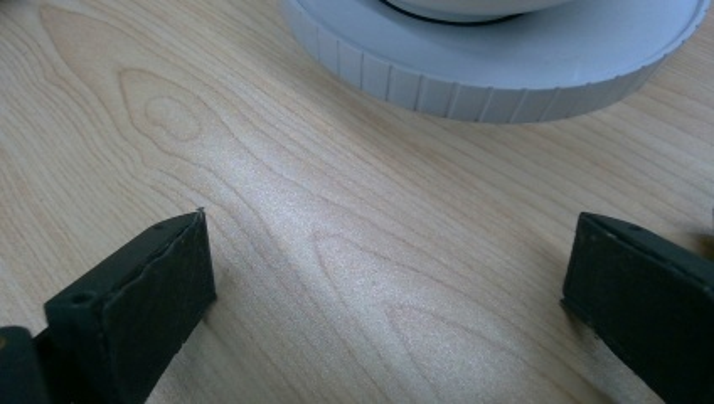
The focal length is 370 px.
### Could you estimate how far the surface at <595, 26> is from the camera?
approx. 12.2 cm

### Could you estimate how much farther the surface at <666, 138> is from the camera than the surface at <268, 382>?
approx. 3.1 cm

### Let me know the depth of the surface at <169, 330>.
approx. 7.0 cm

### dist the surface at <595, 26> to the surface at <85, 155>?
approx. 17.2 cm

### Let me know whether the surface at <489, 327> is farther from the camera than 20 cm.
no

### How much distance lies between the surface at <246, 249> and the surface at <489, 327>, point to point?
approx. 6.7 cm

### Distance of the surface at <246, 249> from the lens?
approx. 10.1 cm

